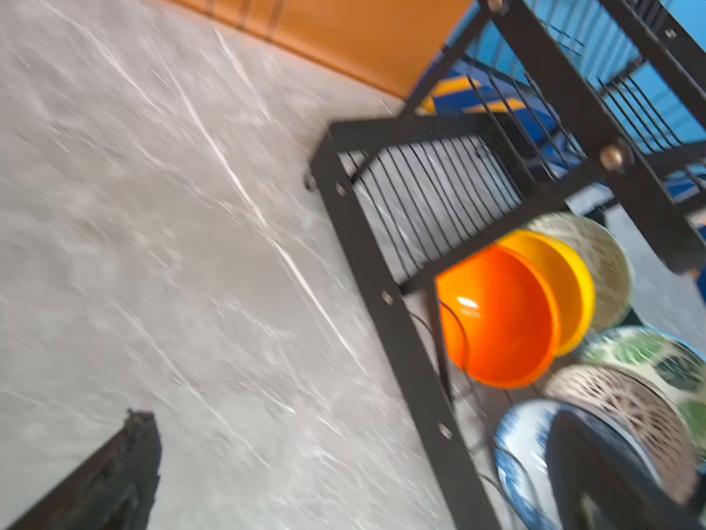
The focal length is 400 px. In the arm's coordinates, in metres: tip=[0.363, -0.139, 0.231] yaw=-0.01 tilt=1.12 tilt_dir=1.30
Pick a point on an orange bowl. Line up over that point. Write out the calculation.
Orange bowl: pixel (499, 304)
Where the gripper would land: (198, 470)
Offset right in the image: about 0.221 m
Offset up in the image: about 0.119 m
Image right, in the arm's axes = (cos(yaw), sin(yaw)) = (cos(-0.01), sin(-0.01)) = (1.000, -0.010)
Image up, in the arm's axes = (-sin(yaw), cos(yaw)) = (0.010, 1.000)
Move = offset right * image right + offset up * image up = 0.221 * (1.000, -0.010) + 0.119 * (0.010, 1.000) = (0.222, 0.117) m
Goal = tip + move = (0.363, -0.139) + (0.222, 0.117) = (0.585, -0.022) m
Distance to move = sqrt(0.222^2 + 0.117^2) = 0.251 m
Lined up before the move (within 0.02 m)? 0.251 >= 0.02, so no
